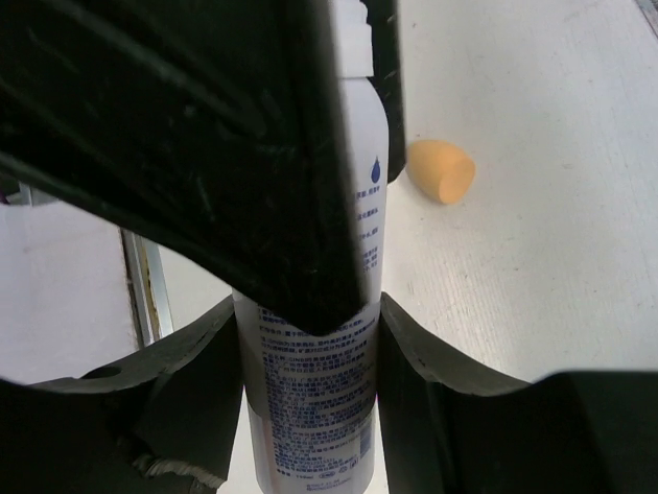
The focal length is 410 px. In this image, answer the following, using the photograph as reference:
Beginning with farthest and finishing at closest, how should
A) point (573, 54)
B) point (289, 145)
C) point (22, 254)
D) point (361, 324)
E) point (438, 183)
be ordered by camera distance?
point (22, 254), point (573, 54), point (438, 183), point (361, 324), point (289, 145)

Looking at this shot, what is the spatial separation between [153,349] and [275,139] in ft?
0.191

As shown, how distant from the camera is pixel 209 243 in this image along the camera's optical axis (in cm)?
6.5

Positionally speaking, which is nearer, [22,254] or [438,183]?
[438,183]

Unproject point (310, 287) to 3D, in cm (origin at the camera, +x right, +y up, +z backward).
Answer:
(-0.3, -0.7, -6.8)

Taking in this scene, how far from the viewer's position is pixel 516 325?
31.5 centimetres

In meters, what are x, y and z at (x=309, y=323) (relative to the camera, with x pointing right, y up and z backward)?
(-0.003, -0.014, -0.073)

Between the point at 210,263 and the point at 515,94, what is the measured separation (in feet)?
1.095

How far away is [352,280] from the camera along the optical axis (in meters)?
0.068

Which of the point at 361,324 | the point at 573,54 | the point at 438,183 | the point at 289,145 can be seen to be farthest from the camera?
the point at 573,54

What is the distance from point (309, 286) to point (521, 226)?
295 millimetres

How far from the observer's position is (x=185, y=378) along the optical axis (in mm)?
77

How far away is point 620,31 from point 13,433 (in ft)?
1.381

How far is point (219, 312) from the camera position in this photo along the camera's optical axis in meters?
0.115

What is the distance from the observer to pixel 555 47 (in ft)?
1.061

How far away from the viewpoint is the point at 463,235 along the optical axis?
1.069 feet

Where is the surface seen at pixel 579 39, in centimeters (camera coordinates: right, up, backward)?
(19.7, 16.4, -32.1)

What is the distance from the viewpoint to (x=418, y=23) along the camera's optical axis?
0.343m

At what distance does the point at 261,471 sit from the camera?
0.420 ft

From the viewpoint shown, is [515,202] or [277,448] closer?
[277,448]

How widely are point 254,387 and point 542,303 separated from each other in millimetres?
270

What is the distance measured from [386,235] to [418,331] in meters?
0.239
